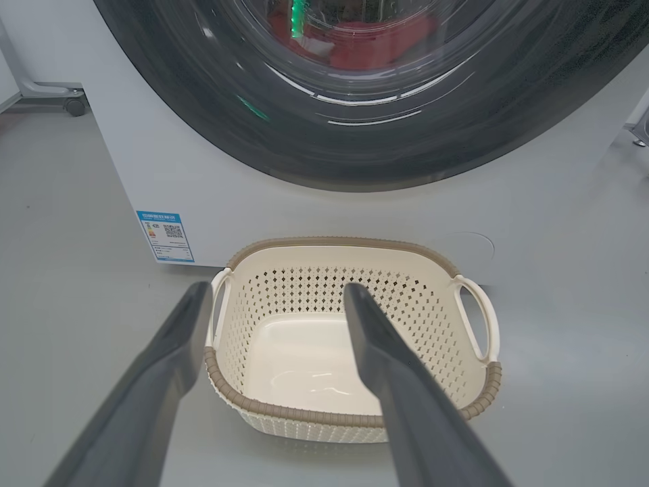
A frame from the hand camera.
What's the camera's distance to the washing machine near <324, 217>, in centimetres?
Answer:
45.0 cm
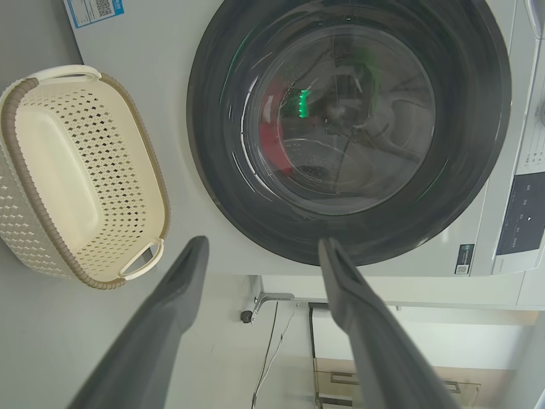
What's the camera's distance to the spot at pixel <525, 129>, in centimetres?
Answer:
37.7 cm
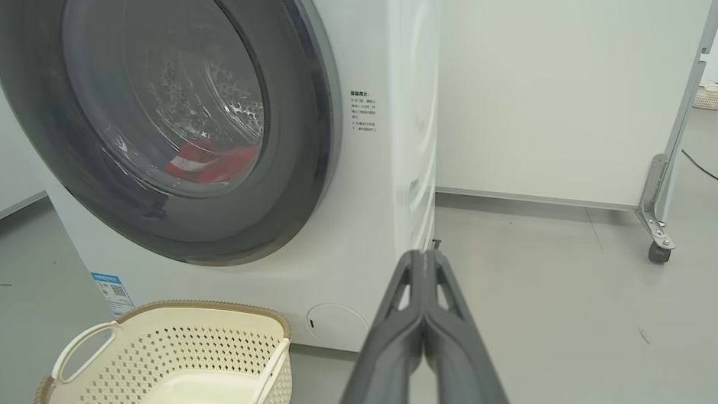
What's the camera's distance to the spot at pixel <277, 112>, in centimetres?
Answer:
47.5 cm
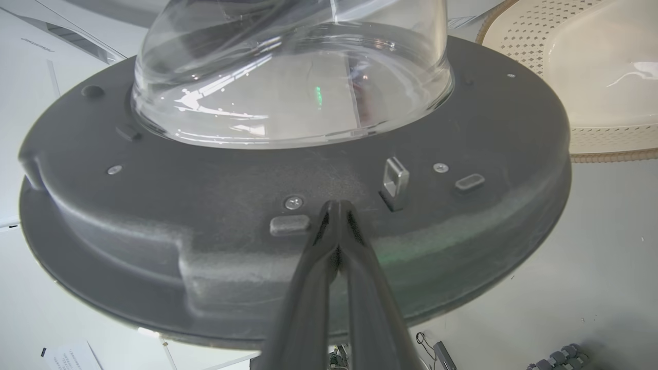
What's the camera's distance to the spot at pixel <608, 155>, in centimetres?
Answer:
30.9 cm
